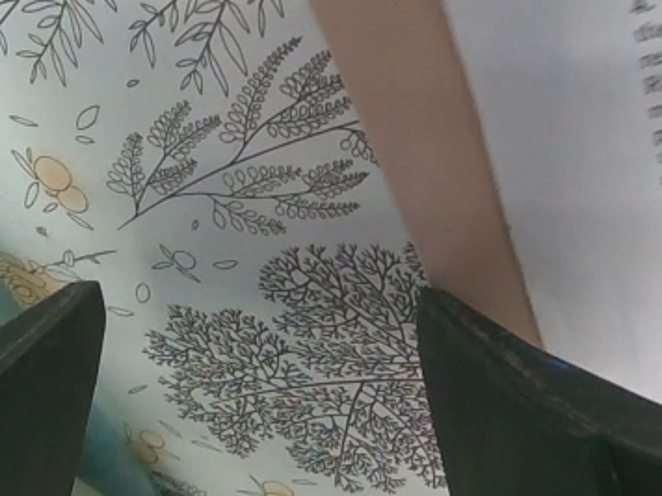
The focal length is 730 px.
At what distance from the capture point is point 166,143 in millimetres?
149

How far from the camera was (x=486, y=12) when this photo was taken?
113 mm

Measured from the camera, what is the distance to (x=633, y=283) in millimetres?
136

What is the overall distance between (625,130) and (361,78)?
0.043 metres

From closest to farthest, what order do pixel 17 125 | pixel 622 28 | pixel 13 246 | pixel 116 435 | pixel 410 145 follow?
1. pixel 622 28
2. pixel 410 145
3. pixel 17 125
4. pixel 13 246
5. pixel 116 435

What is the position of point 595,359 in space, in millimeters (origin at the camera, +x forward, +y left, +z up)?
(150, -52, -22)

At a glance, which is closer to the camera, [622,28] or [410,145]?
[622,28]

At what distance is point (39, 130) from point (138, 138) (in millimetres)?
26

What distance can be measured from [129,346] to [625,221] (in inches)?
5.12

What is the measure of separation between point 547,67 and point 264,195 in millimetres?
61

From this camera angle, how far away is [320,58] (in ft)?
0.414

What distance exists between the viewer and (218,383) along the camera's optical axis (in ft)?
0.641

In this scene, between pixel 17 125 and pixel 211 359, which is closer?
pixel 17 125

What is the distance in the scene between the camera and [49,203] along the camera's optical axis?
17.2cm

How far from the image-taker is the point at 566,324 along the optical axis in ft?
0.481

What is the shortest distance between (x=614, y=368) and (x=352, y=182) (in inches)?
2.51

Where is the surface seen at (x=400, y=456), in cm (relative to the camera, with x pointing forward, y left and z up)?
(18.9, -1.7, -5.3)

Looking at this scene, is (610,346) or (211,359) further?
(211,359)

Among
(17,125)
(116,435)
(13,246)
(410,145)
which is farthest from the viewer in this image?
(116,435)

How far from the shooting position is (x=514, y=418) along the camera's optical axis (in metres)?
0.096

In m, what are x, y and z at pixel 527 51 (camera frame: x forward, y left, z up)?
(0.115, -0.030, 0.031)

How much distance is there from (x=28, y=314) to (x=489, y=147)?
3.29 inches

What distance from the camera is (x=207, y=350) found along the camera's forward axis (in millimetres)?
188
